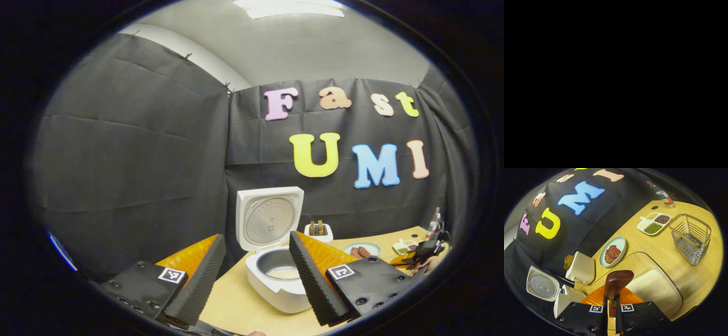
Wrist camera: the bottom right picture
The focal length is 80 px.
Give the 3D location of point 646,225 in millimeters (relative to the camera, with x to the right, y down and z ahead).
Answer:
(155, -152, 336)

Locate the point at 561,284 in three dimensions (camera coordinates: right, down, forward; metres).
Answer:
(-0.733, 0.497, 0.721)

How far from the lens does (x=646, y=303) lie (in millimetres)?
65

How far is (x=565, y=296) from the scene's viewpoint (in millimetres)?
173

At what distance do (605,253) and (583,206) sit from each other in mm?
466

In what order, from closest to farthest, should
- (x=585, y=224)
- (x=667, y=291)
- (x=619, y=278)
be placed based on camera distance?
1. (x=619, y=278)
2. (x=667, y=291)
3. (x=585, y=224)

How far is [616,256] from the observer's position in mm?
357

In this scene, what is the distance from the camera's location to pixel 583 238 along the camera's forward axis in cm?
60.4

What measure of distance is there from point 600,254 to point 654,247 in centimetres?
42.0

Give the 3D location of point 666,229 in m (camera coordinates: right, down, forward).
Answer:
(0.205, -0.102, 0.239)

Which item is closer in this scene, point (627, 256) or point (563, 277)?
point (627, 256)

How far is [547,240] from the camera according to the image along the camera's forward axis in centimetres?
51.7

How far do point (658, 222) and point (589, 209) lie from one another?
50.5 centimetres

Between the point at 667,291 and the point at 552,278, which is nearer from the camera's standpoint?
the point at 667,291

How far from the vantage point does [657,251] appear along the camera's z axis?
0.230 m

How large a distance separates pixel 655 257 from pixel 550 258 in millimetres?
965

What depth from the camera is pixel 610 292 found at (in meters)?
0.086

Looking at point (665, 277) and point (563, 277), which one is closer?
point (665, 277)

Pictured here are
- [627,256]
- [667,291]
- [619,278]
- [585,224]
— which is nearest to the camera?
[619,278]

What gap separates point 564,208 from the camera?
0.417 metres

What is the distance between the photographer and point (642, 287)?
0.182m

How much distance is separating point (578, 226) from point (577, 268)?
406mm

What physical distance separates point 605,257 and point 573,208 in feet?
1.708
